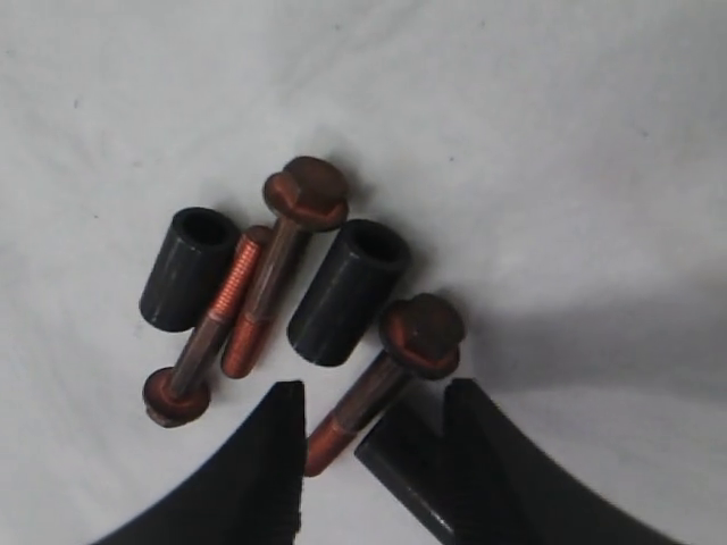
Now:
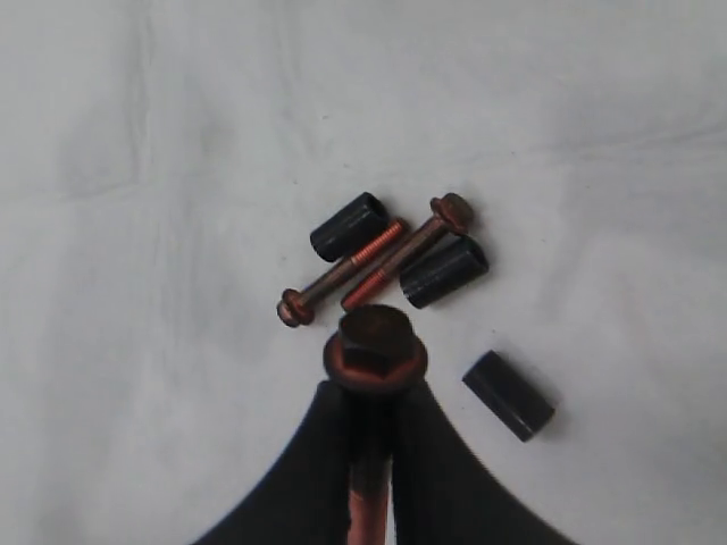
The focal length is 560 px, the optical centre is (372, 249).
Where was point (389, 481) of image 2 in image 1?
on the gripper
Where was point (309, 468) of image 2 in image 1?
on the gripper
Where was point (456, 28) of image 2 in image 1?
out of view
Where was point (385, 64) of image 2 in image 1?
out of view
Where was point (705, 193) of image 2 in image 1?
out of view
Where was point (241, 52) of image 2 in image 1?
out of view
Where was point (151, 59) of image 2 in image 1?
out of view
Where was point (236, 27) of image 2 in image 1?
out of view
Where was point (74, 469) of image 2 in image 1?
out of view
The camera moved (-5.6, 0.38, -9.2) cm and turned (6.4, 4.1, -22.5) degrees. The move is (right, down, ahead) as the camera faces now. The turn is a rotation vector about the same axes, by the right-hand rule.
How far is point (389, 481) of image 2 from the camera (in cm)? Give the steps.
In image 1: it moves with the camera, so can't triangulate
Estimated depth: about 11.1 cm
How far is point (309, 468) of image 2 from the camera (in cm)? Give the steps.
In image 1: it moves with the camera, so can't triangulate
Estimated depth: about 8.3 cm
